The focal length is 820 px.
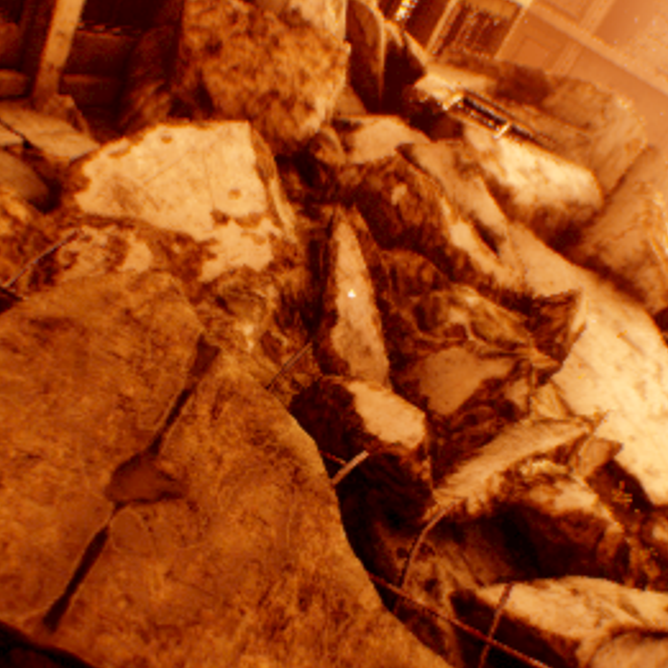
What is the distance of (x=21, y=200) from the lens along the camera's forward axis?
622 cm

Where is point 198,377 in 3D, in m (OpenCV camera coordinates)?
(-0.73, 0.25, 4.33)

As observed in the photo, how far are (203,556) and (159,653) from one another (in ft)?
1.64

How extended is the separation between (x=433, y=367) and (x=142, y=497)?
3302mm

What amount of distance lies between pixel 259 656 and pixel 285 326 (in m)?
3.31

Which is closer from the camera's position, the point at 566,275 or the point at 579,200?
the point at 566,275

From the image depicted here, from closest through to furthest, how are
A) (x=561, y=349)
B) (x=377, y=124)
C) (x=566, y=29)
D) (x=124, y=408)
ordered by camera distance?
1. (x=124, y=408)
2. (x=561, y=349)
3. (x=377, y=124)
4. (x=566, y=29)

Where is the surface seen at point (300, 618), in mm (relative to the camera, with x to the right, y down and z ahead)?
(-163, 1365, 3756)

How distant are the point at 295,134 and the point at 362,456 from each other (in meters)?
5.11

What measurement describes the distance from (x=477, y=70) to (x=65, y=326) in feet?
40.5

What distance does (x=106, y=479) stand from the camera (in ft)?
12.5

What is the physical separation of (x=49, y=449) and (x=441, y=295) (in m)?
4.79

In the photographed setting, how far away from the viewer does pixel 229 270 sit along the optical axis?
6545mm

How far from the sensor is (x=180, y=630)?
3500 mm

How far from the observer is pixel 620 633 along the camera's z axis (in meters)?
4.63

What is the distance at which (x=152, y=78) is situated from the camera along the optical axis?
955 cm

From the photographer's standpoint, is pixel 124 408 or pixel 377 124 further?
pixel 377 124

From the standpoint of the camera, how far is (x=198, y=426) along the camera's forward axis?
4169 millimetres

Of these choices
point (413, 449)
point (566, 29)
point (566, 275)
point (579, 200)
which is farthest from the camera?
point (566, 29)

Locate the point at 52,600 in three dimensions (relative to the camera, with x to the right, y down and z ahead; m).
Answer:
(-1.22, 1.16, 3.37)

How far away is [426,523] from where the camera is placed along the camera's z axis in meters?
4.91

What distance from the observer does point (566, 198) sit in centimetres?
1138

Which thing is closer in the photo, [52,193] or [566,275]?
[52,193]
